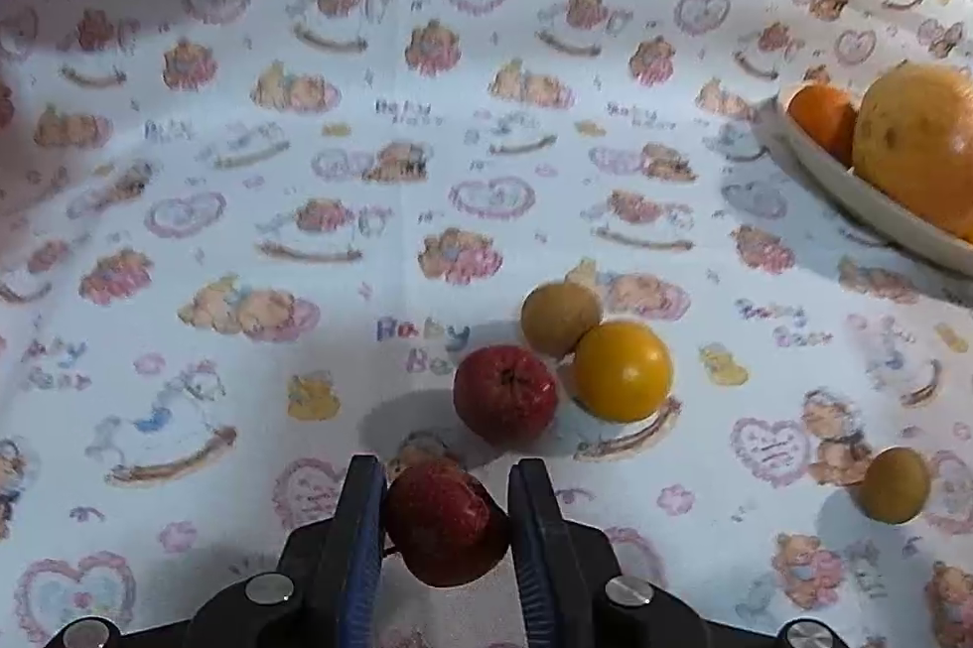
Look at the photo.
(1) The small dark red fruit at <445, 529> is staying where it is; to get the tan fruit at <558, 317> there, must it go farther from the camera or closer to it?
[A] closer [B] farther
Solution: A
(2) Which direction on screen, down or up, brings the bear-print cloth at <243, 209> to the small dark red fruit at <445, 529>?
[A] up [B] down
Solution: B
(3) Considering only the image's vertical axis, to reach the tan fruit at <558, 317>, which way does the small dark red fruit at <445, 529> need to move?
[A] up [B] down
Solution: A
